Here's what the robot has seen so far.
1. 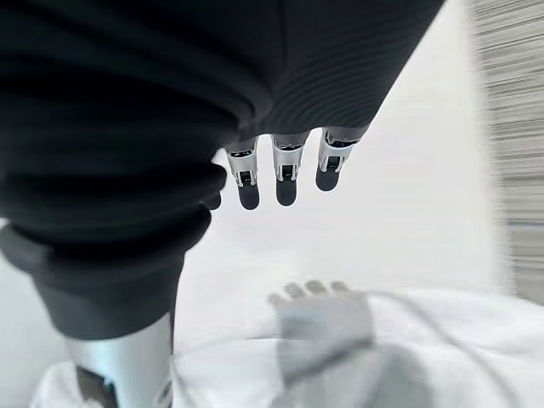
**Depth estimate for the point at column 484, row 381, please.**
6 in

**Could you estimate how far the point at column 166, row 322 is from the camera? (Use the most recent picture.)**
3 in

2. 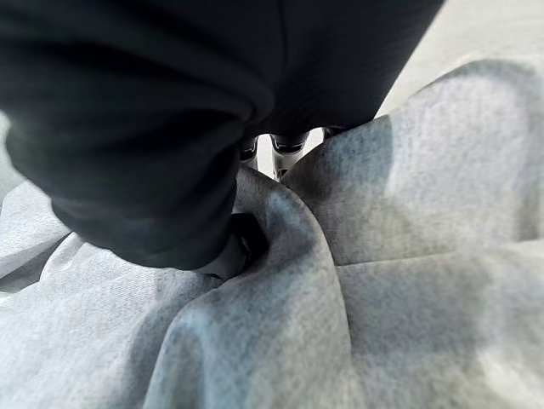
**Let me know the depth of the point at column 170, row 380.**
3 in

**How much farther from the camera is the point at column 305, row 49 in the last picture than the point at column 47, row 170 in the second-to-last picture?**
1 in

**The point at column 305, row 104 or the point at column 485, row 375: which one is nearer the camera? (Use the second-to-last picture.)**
the point at column 305, row 104

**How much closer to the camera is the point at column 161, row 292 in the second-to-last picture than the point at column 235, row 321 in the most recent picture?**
1 in

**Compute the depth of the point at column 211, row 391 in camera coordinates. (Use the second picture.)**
3 in

